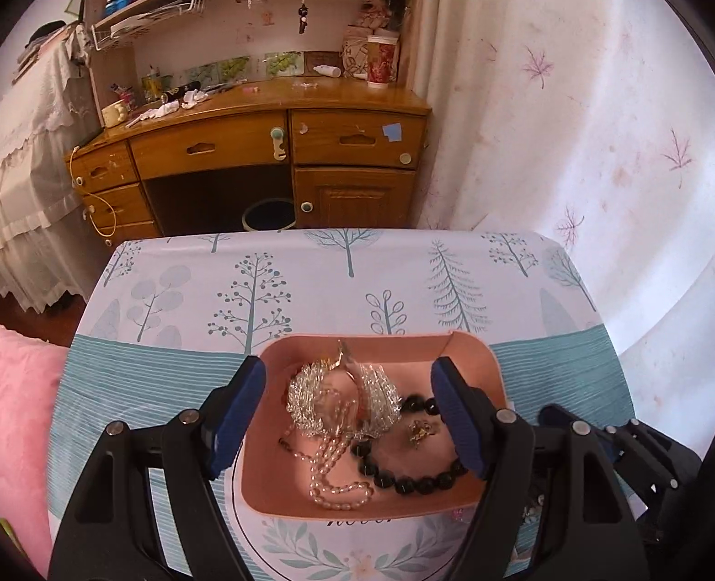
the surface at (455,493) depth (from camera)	0.161 meters.
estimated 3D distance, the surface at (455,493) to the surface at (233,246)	0.340 meters.
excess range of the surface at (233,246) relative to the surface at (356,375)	0.106 meters.
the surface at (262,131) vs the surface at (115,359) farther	The surface at (262,131).
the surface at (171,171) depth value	0.623 meters.
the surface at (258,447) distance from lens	0.157 meters.
